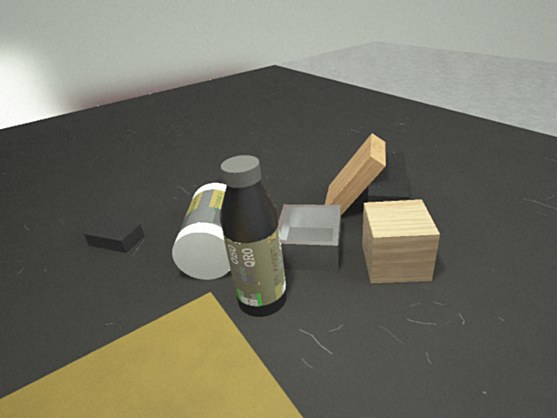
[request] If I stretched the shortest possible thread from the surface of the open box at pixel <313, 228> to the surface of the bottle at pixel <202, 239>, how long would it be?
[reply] 4 cm
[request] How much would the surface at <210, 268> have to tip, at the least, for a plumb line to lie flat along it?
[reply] 0°
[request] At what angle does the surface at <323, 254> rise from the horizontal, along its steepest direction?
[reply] 90°
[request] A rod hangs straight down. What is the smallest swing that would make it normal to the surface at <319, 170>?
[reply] 0°
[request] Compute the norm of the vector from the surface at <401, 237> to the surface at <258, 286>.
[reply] 14 cm
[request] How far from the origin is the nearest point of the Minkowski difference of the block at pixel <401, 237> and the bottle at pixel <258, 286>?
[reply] 8 cm
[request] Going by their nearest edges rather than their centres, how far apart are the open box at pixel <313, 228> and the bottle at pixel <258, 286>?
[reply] 2 cm
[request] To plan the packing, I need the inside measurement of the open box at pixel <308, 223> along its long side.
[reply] 6 cm
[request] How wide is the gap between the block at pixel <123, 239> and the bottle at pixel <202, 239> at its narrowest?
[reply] 7 cm
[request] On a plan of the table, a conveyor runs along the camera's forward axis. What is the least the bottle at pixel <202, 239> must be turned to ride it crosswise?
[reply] 89°
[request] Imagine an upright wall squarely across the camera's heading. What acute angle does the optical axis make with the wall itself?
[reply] 57°
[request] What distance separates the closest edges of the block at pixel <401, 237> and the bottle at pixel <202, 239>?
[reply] 14 cm
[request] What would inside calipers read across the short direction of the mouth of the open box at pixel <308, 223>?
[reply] 6 cm
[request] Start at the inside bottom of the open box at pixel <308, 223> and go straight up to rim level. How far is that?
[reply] 3 cm
